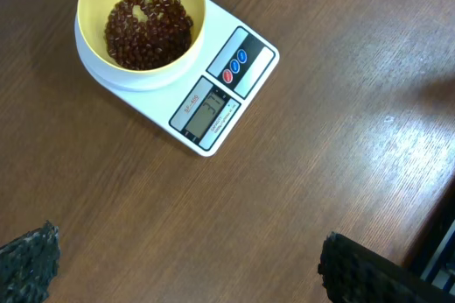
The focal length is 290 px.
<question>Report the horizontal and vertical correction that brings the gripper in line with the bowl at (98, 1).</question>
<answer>The offset is 97 mm left and 78 mm up.</answer>
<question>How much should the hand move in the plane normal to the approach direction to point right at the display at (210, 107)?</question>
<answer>The alignment correction needed for the display at (210, 107) in the tool frame is 18 mm right and 29 mm down.</answer>
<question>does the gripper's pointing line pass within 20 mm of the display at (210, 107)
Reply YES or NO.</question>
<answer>NO</answer>
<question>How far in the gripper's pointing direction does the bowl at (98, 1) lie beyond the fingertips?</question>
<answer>About 247 mm.</answer>
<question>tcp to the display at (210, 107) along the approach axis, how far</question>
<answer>235 mm more.</answer>
